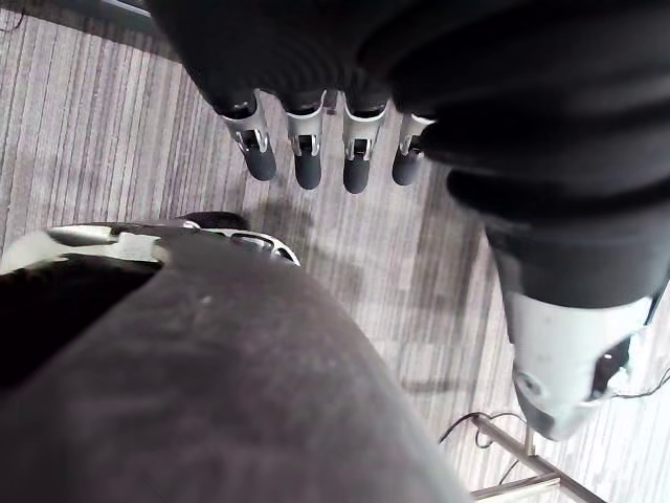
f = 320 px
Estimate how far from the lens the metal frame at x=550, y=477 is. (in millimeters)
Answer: 596 millimeters
